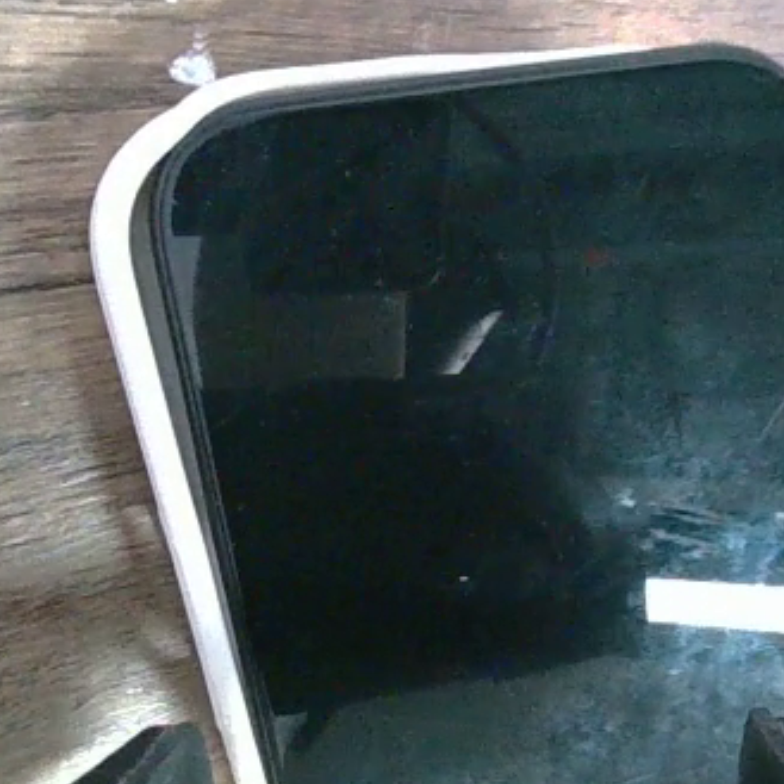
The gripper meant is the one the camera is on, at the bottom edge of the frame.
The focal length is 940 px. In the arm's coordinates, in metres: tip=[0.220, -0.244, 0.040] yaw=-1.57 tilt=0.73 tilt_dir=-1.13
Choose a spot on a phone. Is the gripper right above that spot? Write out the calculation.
Phone: pixel (463, 322)
Where the gripper would land: (327, 685)
Gap right in the picture ≈ 0.023 m
Gap up in the picture ≈ 0.046 m
Picture right, in the arm's axes = (cos(yaw), sin(yaw)) = (cos(-1.57), sin(-1.57)) = (0.001, -1.000)
Picture up, in the arm's axes = (-sin(yaw), cos(yaw)) = (1.000, 0.001)
Move = gap right · picture right + gap up · picture up = 0.023 · (0.001, -1.000) + 0.046 · (1.000, 0.001) = (0.046, -0.023) m
Goal = tip + move = (0.220, -0.244) + (0.046, -0.023) = (0.266, -0.267) m
Length of the move = √(0.046² + (-0.023)²) = 0.051 m
Lined up (within 0.02 m)? 0.051 ≥ 0.02, so no
